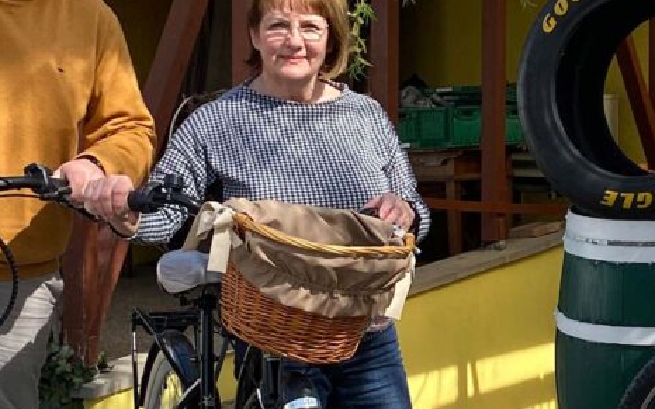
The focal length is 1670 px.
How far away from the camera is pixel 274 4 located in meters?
3.31

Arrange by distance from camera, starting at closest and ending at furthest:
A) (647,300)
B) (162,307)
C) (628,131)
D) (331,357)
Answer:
(331,357) < (647,300) < (162,307) < (628,131)

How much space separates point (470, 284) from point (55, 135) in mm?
5729

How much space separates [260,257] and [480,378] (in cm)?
626

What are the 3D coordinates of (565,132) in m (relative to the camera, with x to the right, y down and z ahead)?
(0.67, -0.20, 4.66)

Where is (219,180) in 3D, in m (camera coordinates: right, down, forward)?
(-0.21, -0.05, 3.38)

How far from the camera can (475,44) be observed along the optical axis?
552 inches

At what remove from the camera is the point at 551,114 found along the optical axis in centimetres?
468

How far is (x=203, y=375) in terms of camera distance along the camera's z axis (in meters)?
3.27

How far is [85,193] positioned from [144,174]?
0.37m

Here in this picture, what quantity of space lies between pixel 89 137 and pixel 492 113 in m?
6.91

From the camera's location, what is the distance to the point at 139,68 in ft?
43.7

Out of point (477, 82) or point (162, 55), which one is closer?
point (162, 55)

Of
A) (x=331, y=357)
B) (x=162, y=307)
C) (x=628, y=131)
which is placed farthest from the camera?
(x=628, y=131)

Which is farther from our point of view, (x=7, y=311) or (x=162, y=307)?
(x=162, y=307)

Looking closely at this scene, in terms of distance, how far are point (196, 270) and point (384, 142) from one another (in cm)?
55

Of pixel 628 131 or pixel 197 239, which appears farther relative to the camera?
pixel 628 131

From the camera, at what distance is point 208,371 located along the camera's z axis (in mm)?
3269

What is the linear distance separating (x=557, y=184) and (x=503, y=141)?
18.7 feet

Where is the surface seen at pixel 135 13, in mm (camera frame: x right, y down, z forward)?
(-1476, -1476, 13243)

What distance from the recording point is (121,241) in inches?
280

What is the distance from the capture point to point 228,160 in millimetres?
3345

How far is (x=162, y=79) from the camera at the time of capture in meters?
7.25
